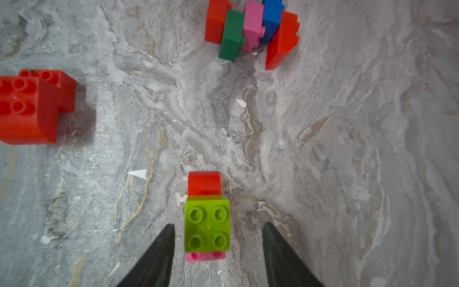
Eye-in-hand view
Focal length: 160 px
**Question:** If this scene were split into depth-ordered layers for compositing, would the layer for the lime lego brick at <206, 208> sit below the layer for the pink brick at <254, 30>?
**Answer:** no

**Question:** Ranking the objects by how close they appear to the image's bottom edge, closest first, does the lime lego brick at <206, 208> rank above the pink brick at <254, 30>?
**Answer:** yes

